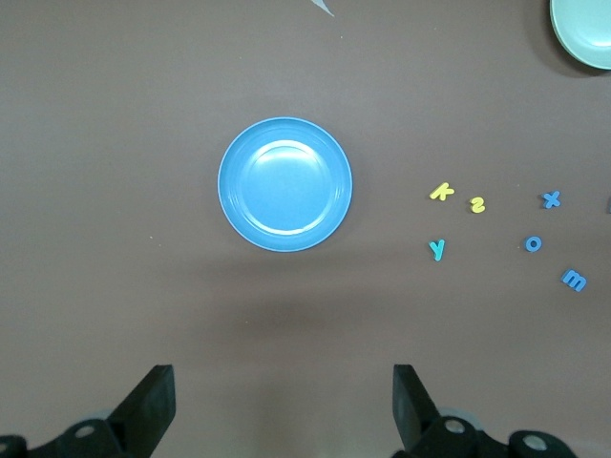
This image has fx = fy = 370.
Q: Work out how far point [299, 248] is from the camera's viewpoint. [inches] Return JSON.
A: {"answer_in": 22.1}
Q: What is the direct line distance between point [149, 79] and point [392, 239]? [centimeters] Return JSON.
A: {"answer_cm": 43.9}
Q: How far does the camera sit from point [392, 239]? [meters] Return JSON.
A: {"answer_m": 0.587}
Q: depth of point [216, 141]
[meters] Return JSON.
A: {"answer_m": 0.555}
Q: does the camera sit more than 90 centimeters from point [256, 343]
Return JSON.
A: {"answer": false}
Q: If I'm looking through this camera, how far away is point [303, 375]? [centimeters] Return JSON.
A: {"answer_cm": 62.0}
